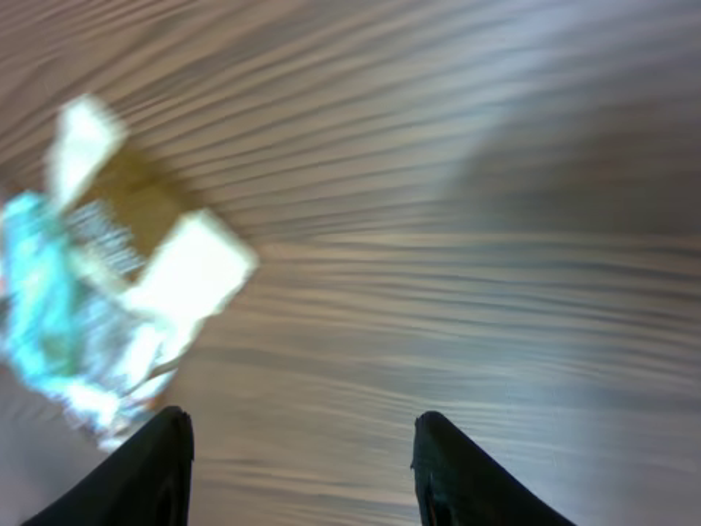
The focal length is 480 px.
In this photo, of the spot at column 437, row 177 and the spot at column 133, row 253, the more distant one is the spot at column 133, row 253.
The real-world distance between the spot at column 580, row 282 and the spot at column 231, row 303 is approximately 187 millimetres.
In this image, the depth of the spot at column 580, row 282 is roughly 202 millimetres.
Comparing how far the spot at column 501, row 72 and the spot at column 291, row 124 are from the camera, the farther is the spot at column 291, row 124.
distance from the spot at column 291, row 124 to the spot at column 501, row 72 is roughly 96 millimetres
